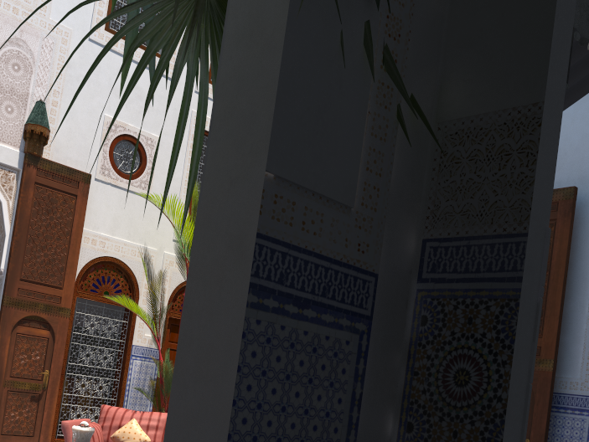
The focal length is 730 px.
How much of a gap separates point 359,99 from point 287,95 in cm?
20

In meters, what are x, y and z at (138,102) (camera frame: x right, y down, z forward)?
(-1.37, -1.02, 6.69)

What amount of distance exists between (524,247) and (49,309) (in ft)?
16.4

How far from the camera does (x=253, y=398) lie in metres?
1.23

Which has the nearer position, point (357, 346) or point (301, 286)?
point (301, 286)

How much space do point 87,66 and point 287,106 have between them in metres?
5.41

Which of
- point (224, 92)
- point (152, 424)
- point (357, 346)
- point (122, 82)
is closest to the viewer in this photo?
point (224, 92)

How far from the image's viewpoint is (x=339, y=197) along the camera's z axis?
4.66 ft

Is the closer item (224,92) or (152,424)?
(224,92)

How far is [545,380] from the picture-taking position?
15.4 feet

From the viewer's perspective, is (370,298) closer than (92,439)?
Yes

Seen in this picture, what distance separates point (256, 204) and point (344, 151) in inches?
15.7

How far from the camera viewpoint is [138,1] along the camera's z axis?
1944mm

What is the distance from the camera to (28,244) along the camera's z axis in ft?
18.8

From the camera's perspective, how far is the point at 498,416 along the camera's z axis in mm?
1374

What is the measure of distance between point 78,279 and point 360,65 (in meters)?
5.04

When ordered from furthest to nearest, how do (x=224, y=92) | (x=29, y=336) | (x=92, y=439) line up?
1. (x=29, y=336)
2. (x=92, y=439)
3. (x=224, y=92)

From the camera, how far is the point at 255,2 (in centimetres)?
121

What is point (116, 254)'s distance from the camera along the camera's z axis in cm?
636

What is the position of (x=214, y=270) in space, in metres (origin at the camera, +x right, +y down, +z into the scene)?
(-0.12, 0.07, 1.11)

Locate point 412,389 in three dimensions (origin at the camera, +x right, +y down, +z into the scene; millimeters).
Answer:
(250, 352, 1522)

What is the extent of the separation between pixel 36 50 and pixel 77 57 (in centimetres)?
36

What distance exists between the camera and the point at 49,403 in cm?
570
